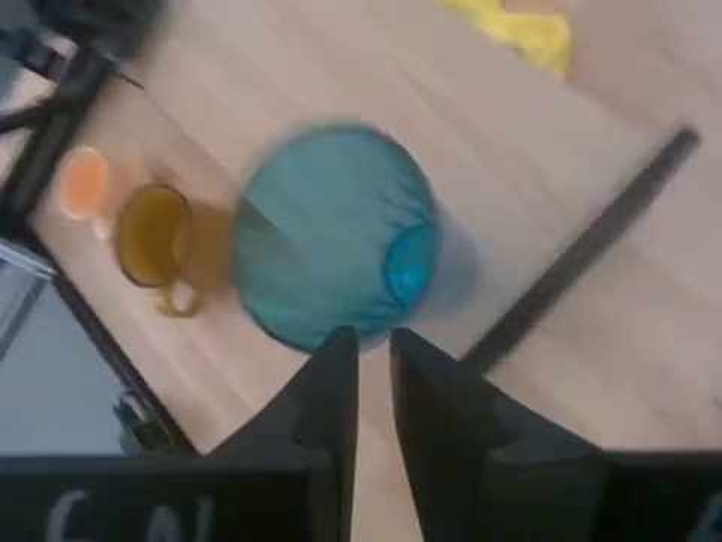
Q: So how far away from us is point (178, 210) in this picture (mm)?
A: 528 millimetres
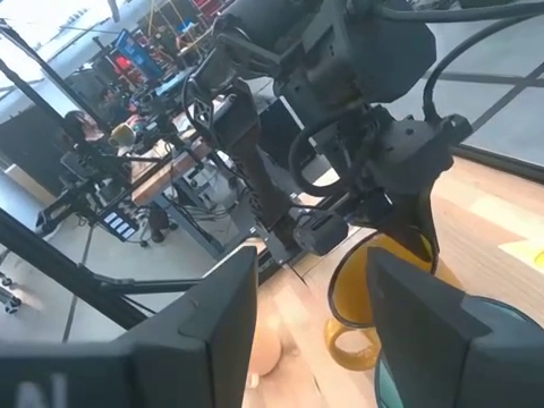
Q: So how far away from us is point (146, 240) in this picture (mm)?
A: 3527 millimetres
